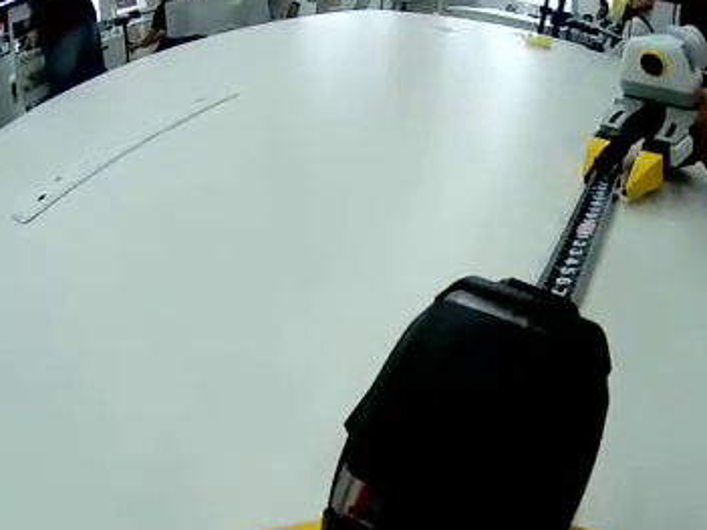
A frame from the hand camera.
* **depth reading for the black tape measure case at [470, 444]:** 6 cm.
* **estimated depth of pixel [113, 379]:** 16 cm.
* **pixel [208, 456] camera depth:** 14 cm.
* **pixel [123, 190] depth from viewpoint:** 30 cm.
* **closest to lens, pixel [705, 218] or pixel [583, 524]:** Pixel [583, 524].
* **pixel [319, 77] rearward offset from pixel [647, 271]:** 33 cm.
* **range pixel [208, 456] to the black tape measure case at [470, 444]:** 11 cm.
